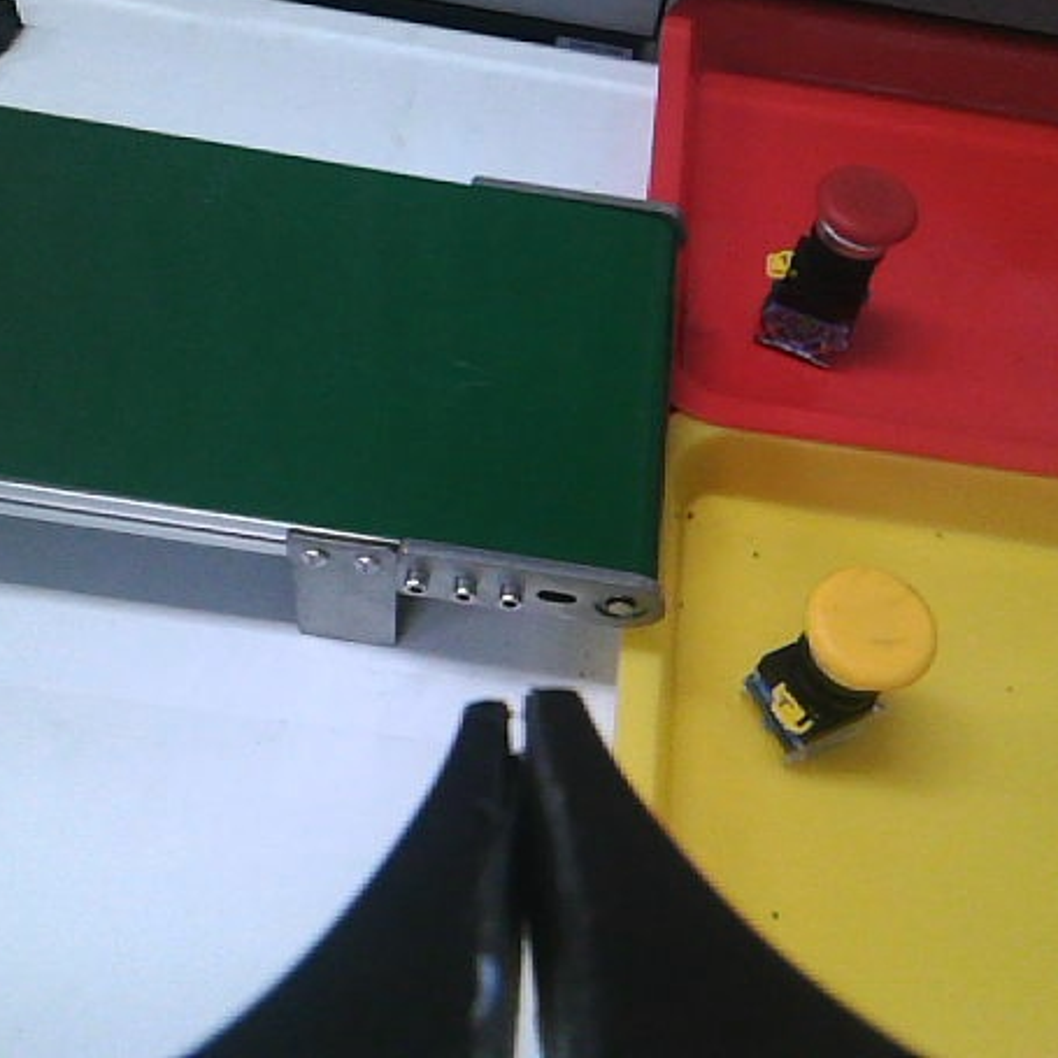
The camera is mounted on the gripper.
The red button at pixel <870, 208> measures 3.6 cm across.
To fit around the yellow button at pixel <870, 628>, the fingers should spread 3.6 cm.
The distance between the camera and the bright yellow tray comes out to 36.8 cm.
The distance of the bright yellow tray at pixel <1019, 870> from the red button at pixel <870, 208> is about 22.9 cm.
